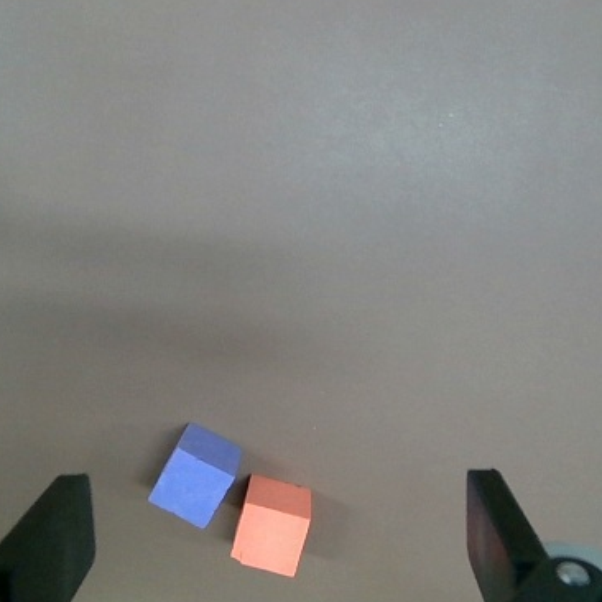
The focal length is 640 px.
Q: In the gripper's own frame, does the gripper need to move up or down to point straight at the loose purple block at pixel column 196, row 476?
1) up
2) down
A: 2
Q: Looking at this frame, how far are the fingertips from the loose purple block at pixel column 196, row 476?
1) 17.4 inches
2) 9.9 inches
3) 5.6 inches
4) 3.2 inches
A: 1
